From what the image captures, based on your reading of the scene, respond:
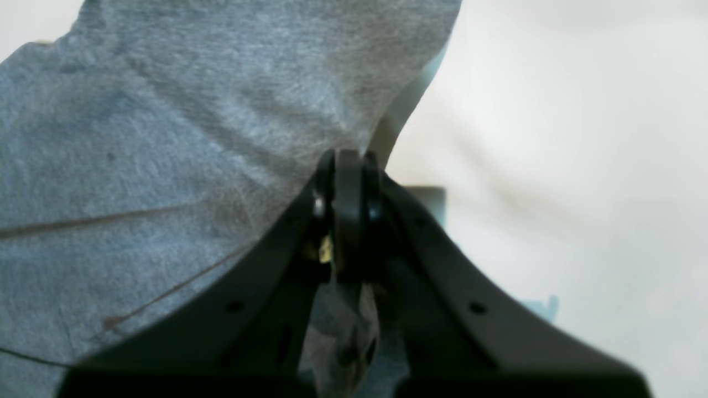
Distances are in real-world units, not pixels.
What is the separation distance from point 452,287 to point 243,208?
0.116 meters

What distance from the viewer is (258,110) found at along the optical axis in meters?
0.146

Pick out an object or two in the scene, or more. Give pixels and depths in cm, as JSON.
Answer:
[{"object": "t-shirt", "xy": [166, 139], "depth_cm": 14.9}]

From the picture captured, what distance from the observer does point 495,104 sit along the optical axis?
15.2 cm

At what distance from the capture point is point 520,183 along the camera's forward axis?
0.158m

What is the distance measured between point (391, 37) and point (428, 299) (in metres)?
0.122

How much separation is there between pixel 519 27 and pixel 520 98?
32 mm

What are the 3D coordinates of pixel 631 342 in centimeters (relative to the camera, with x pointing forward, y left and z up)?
(16.6, -15.4, -8.0)

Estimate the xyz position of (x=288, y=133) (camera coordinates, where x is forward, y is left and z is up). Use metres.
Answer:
(0.147, 0.033, 0.032)

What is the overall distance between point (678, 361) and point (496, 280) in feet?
0.368

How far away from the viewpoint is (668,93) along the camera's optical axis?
142 millimetres

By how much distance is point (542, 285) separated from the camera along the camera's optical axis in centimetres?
16.6

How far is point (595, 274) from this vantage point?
0.530ft

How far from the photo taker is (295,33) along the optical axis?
5.61 inches

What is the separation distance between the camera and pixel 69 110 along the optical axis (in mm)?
149
